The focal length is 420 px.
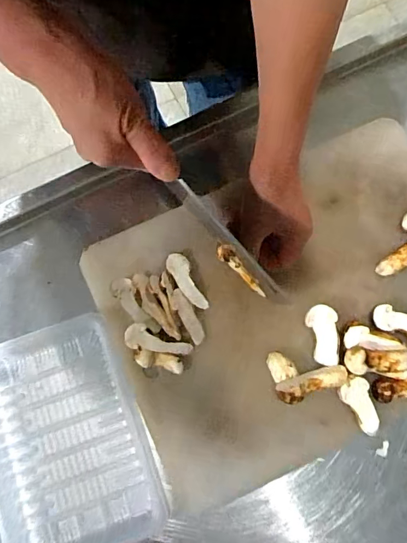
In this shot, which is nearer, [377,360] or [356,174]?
[377,360]

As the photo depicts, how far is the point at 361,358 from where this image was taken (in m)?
0.39

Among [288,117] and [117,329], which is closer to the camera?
[288,117]

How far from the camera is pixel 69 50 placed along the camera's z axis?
0.931ft

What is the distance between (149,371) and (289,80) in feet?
0.97

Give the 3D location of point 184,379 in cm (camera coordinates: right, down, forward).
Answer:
(-2.0, 10.9, 42.6)

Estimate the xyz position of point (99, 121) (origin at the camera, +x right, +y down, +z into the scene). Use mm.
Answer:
(-75, -109, 304)

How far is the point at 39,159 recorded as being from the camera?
1000mm

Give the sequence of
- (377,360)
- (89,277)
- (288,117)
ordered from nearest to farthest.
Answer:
(288,117) < (377,360) < (89,277)

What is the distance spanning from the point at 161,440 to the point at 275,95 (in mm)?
333

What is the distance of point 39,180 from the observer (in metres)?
1.00

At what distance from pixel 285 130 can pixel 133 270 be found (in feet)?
0.67

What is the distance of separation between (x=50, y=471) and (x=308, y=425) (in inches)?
10.10

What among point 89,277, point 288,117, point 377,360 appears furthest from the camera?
point 89,277

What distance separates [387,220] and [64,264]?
0.35m

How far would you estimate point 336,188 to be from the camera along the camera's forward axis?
1.491ft

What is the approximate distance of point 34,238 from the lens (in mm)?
452

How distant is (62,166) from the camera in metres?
1.00

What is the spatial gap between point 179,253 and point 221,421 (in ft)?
0.57

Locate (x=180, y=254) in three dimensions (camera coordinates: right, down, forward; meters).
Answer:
(-0.023, -0.017, 0.434)

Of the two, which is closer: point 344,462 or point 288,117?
point 288,117

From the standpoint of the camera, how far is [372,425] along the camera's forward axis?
0.39 meters

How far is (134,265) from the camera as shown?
1.444ft
